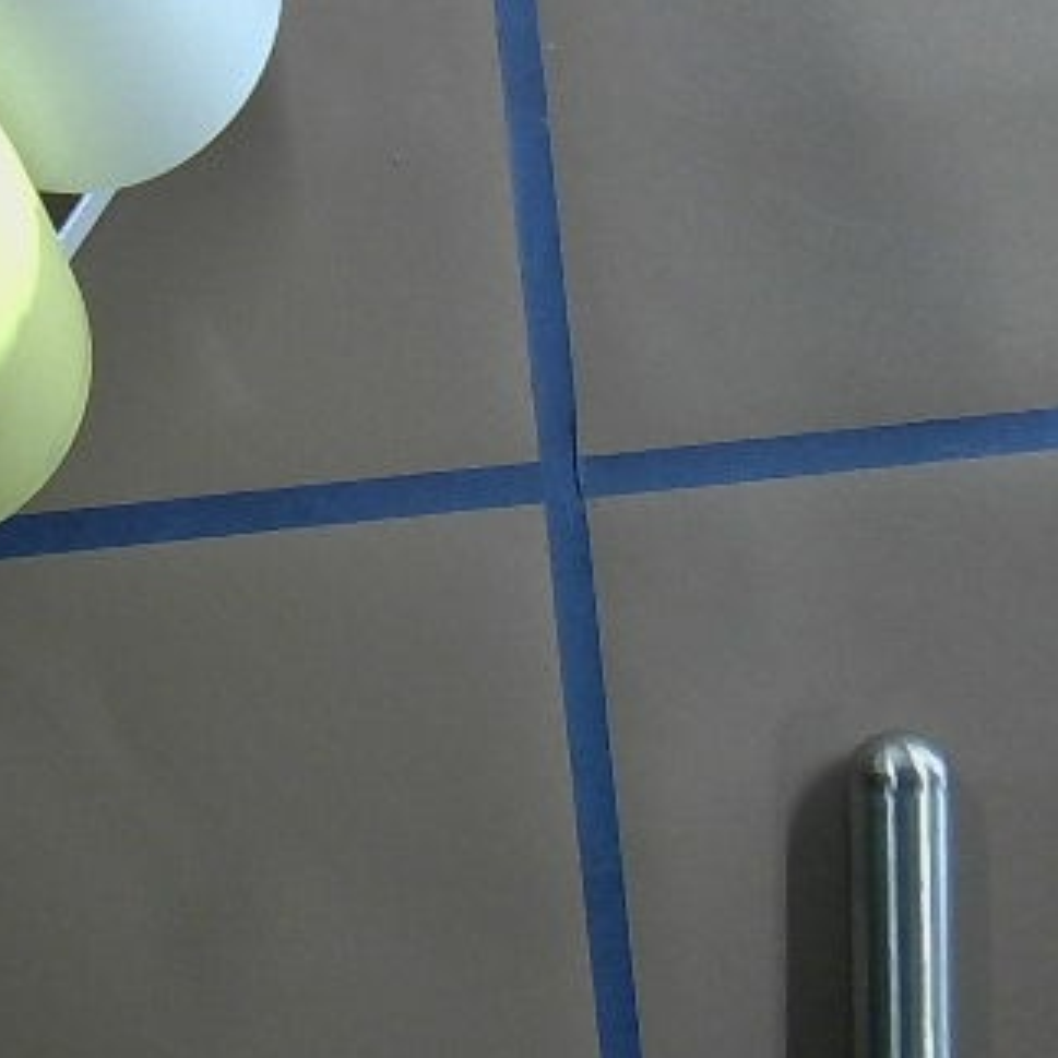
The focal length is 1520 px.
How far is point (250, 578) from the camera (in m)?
0.359
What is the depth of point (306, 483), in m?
0.359
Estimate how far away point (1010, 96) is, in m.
0.360
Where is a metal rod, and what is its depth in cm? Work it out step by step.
Pixel: (905, 787)
Edges: (869, 1057), (950, 1055)
Span in pixels = √((950 - 869)² + (1057 - 1055)²) = 81 px
Real span ≈ 1.9 cm
Depth = focal length · real span / span in pixels = 1520 · 1.9 / 81 = 35.7 cm
